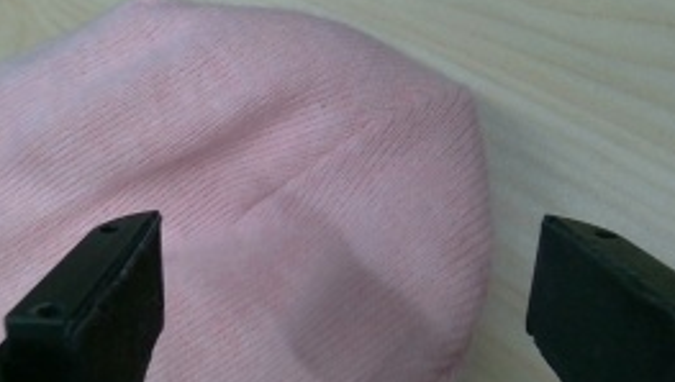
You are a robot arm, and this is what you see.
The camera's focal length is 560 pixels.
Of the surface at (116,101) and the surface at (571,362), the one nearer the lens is the surface at (571,362).
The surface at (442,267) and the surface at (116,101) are 9.4 centimeters apart.
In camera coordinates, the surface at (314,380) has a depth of 13.3 centimeters.
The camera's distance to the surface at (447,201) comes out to 13.8 centimeters.
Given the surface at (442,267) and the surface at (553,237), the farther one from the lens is the surface at (442,267).
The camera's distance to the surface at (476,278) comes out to 13.5 centimeters.
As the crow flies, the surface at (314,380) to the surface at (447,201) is 5.4 centimeters.
